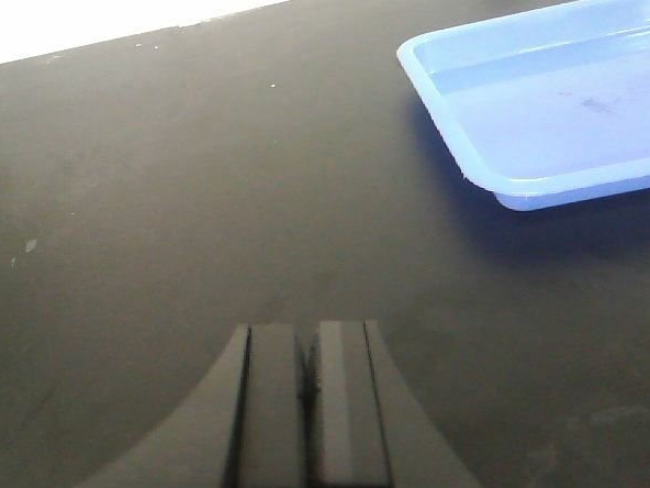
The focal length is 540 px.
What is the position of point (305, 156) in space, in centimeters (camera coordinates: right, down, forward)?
(-1.5, -6.8, 41.6)

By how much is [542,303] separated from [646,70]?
267 mm

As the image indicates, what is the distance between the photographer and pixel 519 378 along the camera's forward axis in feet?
0.790

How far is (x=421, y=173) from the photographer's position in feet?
1.214

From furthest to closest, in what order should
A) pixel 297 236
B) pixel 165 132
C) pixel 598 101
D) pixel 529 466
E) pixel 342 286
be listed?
pixel 165 132 > pixel 598 101 > pixel 297 236 > pixel 342 286 > pixel 529 466

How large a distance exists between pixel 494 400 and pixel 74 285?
25.9 centimetres

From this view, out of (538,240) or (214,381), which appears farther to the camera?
(538,240)

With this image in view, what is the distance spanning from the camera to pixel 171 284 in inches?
12.88

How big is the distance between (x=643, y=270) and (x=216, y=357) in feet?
0.712

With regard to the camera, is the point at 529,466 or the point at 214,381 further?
the point at 529,466

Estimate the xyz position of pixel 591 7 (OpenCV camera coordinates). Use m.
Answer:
(0.230, -0.205, 0.470)

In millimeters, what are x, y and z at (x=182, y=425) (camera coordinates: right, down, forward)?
(-21, 26, 80)

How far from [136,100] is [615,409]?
0.518 meters

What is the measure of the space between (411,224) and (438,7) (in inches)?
16.17

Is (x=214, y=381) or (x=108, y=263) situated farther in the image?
(x=108, y=263)

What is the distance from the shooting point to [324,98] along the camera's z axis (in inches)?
19.35

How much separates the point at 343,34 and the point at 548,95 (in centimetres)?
27.6

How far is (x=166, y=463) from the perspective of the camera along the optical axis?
0.071 meters

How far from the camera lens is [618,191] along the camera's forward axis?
0.305 m

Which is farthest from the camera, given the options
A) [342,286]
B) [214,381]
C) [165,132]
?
[165,132]

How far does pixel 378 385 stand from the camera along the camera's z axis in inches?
3.62

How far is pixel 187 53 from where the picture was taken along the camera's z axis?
0.661 meters

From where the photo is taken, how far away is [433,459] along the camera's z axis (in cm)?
7.5
